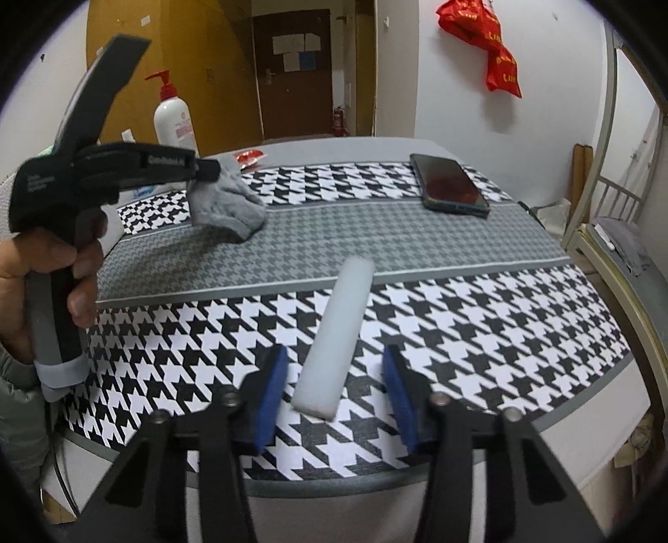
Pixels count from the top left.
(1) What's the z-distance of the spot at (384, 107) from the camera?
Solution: 1.450 m
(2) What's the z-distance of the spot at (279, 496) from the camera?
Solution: 0.084 m
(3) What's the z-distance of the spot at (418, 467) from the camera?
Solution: 0.092 m
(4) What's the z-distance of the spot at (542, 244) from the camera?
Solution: 0.207 m
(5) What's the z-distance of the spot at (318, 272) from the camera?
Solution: 0.185 m
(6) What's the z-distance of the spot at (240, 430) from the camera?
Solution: 0.065 m
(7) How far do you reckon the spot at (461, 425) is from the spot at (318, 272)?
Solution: 0.142 m
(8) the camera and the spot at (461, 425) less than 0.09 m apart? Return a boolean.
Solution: true
